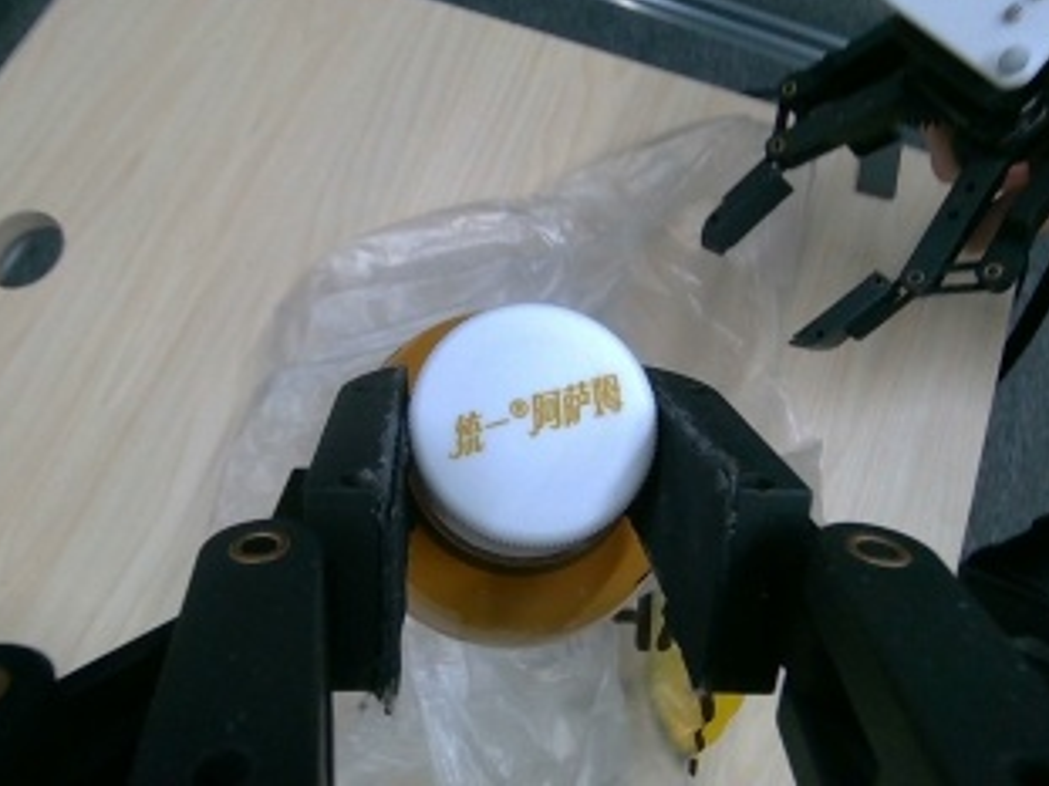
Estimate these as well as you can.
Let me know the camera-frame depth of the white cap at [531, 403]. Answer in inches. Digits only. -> 3.6
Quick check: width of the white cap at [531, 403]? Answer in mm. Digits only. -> 31
